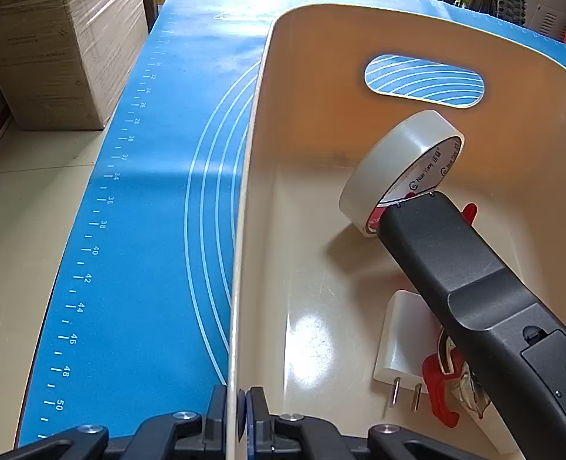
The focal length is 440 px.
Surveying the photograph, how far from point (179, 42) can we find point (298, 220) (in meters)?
0.232

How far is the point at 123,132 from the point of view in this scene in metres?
0.310

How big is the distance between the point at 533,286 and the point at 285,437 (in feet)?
0.758

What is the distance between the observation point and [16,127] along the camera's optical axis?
0.931 meters

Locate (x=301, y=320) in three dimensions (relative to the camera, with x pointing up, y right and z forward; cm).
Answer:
(-4.9, 1.0, 23.4)

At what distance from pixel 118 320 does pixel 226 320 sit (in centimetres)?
6.1

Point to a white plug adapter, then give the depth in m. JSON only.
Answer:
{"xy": [401, 345], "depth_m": 0.211}

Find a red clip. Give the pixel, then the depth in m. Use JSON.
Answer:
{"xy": [439, 386], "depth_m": 0.198}

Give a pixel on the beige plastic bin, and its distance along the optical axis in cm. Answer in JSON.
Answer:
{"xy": [562, 155], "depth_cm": 23.8}

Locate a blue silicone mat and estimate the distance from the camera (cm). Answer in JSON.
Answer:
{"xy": [146, 213], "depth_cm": 26.9}

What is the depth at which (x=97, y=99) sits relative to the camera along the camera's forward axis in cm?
86.4

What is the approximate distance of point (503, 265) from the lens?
0.192 meters

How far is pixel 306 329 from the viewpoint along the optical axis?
0.231 m

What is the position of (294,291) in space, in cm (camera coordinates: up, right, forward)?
(-3.4, 0.7, 24.3)

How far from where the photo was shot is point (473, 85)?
38.7cm

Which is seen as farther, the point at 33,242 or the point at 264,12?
the point at 33,242

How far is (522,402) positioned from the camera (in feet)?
0.457

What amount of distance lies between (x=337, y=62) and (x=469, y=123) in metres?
0.099

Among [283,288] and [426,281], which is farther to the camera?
[283,288]

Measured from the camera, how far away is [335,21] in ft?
0.735
